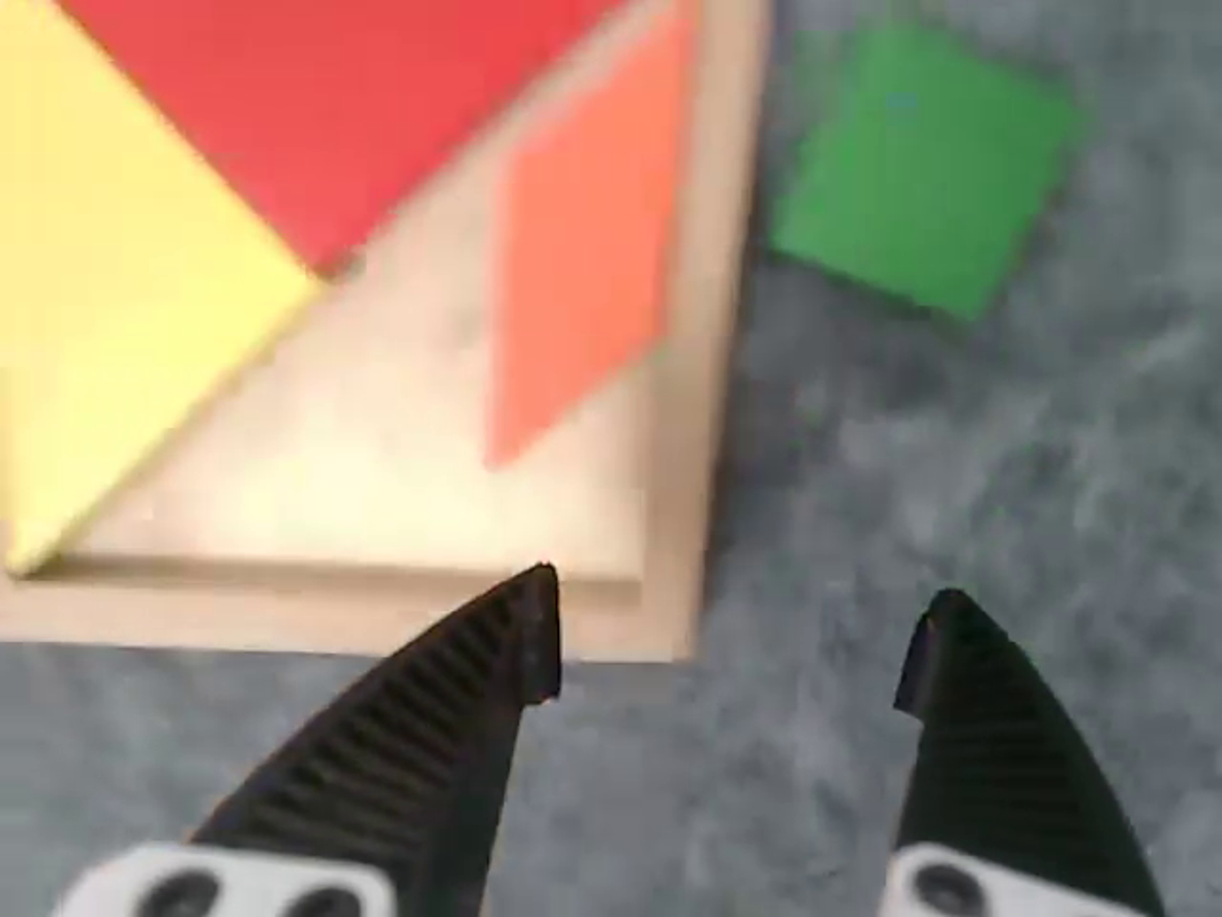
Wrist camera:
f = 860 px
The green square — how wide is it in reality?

0.036 m

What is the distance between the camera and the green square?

0.131 m

